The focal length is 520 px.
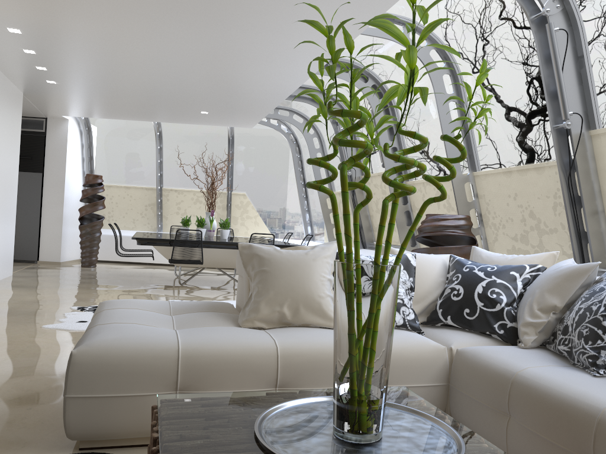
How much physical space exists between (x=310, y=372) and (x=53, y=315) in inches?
148

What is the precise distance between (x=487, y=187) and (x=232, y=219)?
732cm

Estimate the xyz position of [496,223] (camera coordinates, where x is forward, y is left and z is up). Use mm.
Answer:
(5506, -2027, 40)

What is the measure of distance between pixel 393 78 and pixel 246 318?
15.7 ft

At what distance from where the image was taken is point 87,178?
10.2 meters

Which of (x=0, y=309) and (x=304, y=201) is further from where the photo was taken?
(x=304, y=201)

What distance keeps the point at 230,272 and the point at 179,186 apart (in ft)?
7.74

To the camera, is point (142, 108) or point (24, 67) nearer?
point (24, 67)

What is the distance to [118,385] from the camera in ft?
7.42

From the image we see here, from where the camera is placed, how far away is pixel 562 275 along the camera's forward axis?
8.74 feet

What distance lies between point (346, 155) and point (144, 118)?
405 centimetres

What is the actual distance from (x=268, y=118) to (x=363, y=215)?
10.8 feet

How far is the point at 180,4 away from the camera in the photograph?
455 centimetres

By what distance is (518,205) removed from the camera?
5.11 m

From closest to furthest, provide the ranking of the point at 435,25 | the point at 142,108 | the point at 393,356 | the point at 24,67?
the point at 435,25
the point at 393,356
the point at 24,67
the point at 142,108

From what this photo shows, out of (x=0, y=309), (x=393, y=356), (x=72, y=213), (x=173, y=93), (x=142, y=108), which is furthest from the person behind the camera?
(x=72, y=213)

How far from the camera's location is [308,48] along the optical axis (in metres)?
5.47

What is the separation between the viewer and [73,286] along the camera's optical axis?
7460mm

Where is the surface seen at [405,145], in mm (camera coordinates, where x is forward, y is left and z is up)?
(7067, -1383, 1104)

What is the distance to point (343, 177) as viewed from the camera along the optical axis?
4.95ft

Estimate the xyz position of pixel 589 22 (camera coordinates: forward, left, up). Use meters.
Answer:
(3.97, -2.17, 1.55)

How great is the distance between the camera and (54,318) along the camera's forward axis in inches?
201

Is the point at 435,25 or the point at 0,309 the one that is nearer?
the point at 435,25
